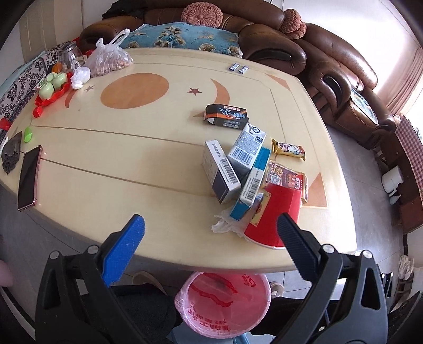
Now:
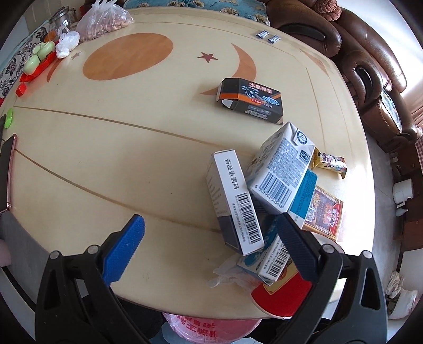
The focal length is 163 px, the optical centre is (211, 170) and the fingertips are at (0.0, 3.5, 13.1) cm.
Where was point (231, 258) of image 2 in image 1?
[225, 210]
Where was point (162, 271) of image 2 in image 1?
[178, 227]
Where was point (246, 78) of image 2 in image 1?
[222, 103]
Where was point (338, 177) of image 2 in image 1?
[299, 160]
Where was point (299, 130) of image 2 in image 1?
[254, 126]
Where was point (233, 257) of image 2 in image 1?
[227, 210]
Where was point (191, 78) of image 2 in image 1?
[185, 107]
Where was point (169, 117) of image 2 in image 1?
[174, 131]
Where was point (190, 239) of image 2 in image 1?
[196, 202]
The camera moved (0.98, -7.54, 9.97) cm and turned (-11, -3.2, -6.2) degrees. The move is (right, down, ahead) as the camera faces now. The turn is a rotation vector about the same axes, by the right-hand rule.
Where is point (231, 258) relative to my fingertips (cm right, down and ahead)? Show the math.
In image 1: (225, 210)
Lens distortion: too large to triangulate
Estimated depth ~ 15.2 cm
Right of the camera ~ 2.1 cm
Down from the camera ~ 9.2 cm
Offset = (right, down, depth) - fingertips = (2.1, 9.2, 15.2) - (0.0, 3.5, 13.1) = (2.1, 5.7, 2.1) cm
Between the fingers? no
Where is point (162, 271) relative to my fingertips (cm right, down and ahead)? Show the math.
In image 1: (178, 227)
Lens distortion: too large to triangulate
Estimated depth ~ 14.6 cm
Right of the camera ~ -5.4 cm
Down from the camera ~ 11.0 cm
Offset = (right, down, depth) - fingertips = (-5.4, 11.0, 14.6) - (0.0, 3.5, 13.1) = (-5.4, 7.5, 1.5) cm
Between the fingers? no
